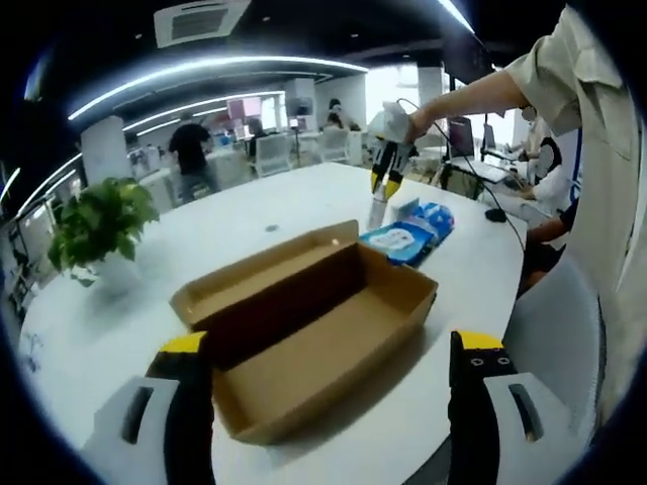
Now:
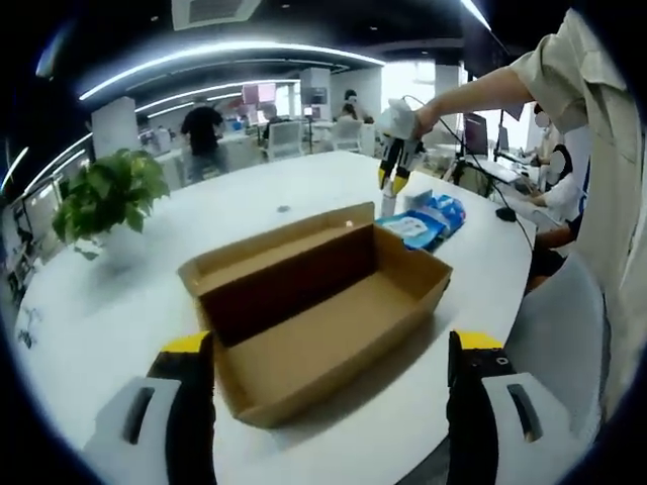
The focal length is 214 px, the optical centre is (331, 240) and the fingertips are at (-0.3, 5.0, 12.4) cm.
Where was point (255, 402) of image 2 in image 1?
[252, 421]
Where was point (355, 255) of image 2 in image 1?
[342, 274]
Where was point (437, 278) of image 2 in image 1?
[423, 294]
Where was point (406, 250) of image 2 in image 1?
[392, 266]
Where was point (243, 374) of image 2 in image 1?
[240, 394]
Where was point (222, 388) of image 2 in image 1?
[219, 409]
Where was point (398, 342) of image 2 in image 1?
[391, 354]
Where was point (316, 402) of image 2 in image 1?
[314, 417]
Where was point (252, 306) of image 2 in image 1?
[244, 331]
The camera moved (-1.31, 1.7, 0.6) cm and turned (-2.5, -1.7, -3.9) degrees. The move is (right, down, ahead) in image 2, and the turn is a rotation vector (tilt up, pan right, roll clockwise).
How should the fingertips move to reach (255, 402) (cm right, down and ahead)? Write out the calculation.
Same point in image 1: (252, 421)
Lens distortion: too large to triangulate
Depth ≈ 18.2 cm
Right of the camera ≈ -8.8 cm
Down from the camera ≈ 18.7 cm
Offset = (right, down, depth) − fingertips = (-8.8, 18.7, 18.2) − (-0.3, 5.0, 12.4) = (-8.5, 13.7, 5.8) cm
Between the fingers? no
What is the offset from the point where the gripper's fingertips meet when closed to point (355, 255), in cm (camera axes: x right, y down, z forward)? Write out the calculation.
Same point in image 1: (342, 274)
Lens distortion: small
Without the rotation = (342, 274) rotated by (2.5, 1.7, 3.9) degrees = (346, 265)
Disparity in y = 265 − 255 = 10 px
Pixels from centre = 265 − 240 = 25 px
Depth = (focal length × move down − pixels from centre × move ahead) ÷ disparity = (214 × 1.7 − 25 × 0.6) ÷ 10 = (363.8 − 15) ÷ 10 = 348.8 ÷ 10 = 34.9 cm
Right of the camera = (x − centre x) × depth ÷ focal length = (355 − 331) × 34.9 ÷ 214 = 3.9 cm
Down from the camera = (y − centre y) × depth ÷ focal length = (255 − 240) × 34.9 ÷ 214 = 2.4 cm
Offset = (right, down, depth) − fingertips = (3.9, 2.4, 34.9) − (-0.3, 5.0, 12.4) = (4.2, -2.6, 22.5) cm
Between the fingers? no
